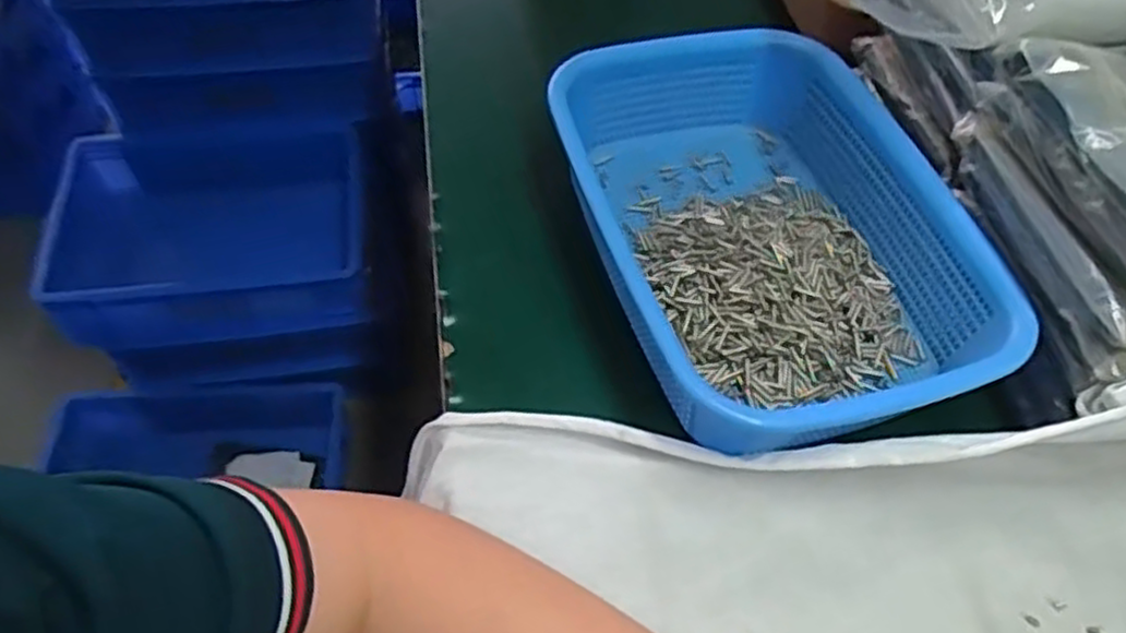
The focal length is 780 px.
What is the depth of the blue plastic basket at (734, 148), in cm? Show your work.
Endpoints: (696, 32), (857, 432)
Real size ~ 26.1 cm
Apparent size = sqrt((857 - 696)**2 + (432 - 32)**2) = 431 px
Depth = focal length * real size / apparent size = 780 * 26.1 / 431 = 47.2 cm
